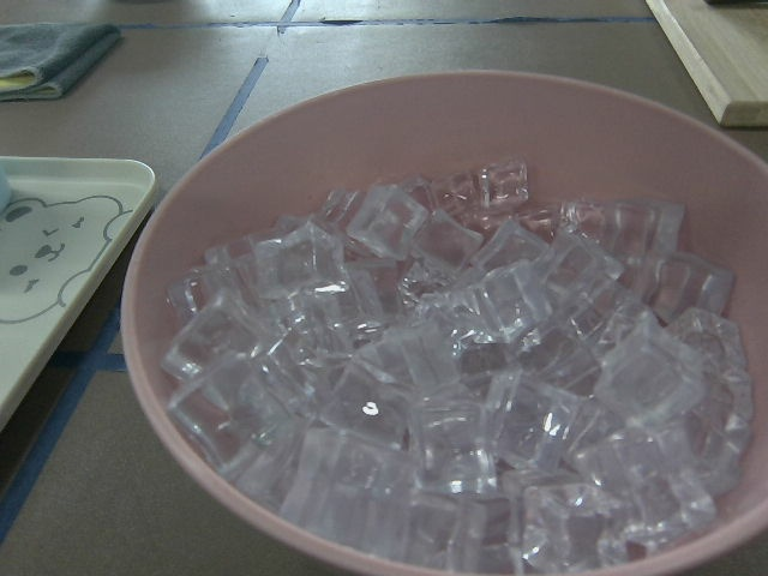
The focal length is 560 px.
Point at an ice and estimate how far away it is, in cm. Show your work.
Location: (388, 221)
Edges: (361, 205), (413, 237)
Size in pixels = √((413 − 361)² + (237 − 205)²) = 61 px
Real size ≈ 2.6 cm
Distance from the camera = focal length × real size / size in pixels = 560 × 2.6 / 61 = 23.9 cm
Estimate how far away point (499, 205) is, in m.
0.24
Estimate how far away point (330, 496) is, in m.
0.14
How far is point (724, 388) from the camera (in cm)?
16.6
